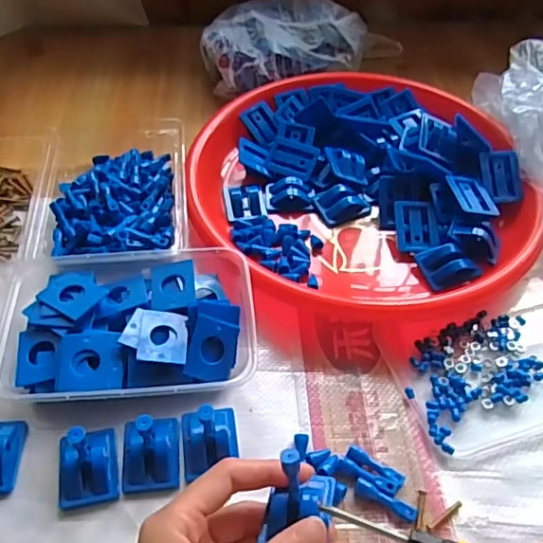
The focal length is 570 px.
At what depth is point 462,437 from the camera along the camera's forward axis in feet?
1.219

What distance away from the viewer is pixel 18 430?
363 mm

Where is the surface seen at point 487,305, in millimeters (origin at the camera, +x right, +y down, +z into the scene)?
(161, 25, 429)

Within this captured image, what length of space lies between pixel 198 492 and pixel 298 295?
18.5 centimetres

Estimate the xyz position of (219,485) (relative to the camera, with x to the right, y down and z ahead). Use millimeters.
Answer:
(-26, 107, 290)

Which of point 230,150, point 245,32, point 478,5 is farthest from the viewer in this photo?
point 478,5

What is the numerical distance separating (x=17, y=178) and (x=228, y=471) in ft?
1.193

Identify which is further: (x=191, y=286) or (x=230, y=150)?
(x=230, y=150)

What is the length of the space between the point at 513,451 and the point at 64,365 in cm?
29.1

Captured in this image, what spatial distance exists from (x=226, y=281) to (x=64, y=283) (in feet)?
0.379

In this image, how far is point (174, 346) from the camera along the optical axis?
1.243 feet

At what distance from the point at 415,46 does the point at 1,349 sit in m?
0.587

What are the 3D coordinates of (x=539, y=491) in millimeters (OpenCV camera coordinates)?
(162, 133, 353)

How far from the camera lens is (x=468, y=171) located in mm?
494

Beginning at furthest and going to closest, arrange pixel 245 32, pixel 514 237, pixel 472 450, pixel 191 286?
1. pixel 245 32
2. pixel 514 237
3. pixel 191 286
4. pixel 472 450

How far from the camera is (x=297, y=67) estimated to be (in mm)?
601

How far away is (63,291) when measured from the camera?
40.3 centimetres

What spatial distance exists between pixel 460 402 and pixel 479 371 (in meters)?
0.030

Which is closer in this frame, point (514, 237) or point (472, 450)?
point (472, 450)

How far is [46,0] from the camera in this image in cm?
67.3

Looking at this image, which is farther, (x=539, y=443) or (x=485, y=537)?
(x=539, y=443)

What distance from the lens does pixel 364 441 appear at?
0.368 m

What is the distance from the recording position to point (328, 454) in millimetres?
358
